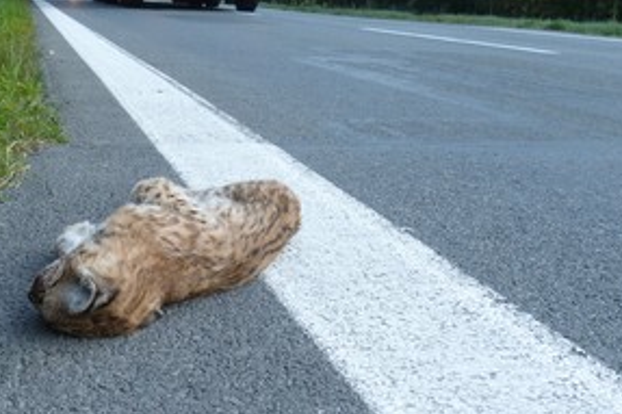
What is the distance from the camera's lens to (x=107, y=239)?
1.88 m

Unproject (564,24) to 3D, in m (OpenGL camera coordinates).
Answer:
(4.80, 3.47, -17.02)

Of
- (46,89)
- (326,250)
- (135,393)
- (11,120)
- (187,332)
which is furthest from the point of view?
(46,89)

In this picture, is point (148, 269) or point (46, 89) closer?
point (148, 269)

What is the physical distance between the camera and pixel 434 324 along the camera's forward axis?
195 cm

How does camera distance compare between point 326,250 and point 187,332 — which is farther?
point 326,250

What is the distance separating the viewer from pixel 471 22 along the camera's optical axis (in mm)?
19944

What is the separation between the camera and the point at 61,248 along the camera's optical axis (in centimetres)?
203

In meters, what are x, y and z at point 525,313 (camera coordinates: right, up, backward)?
(0.47, -0.23, -2.03)

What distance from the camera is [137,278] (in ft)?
6.13

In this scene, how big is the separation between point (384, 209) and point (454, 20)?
18757 mm

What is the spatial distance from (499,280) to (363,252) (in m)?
0.37

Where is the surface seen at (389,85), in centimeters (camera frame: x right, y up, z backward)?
(53, 83, -613)

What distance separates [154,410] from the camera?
1.56m

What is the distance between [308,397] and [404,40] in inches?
384

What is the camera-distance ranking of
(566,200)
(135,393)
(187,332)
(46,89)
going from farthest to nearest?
1. (46,89)
2. (566,200)
3. (187,332)
4. (135,393)

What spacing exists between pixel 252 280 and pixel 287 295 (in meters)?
0.14

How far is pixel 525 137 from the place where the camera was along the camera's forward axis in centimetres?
423

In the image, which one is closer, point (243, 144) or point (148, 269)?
point (148, 269)

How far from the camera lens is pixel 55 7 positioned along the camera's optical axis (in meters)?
19.3

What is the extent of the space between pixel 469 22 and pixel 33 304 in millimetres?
19054

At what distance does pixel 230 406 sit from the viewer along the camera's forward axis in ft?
5.20

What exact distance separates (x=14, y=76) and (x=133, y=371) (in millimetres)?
3515
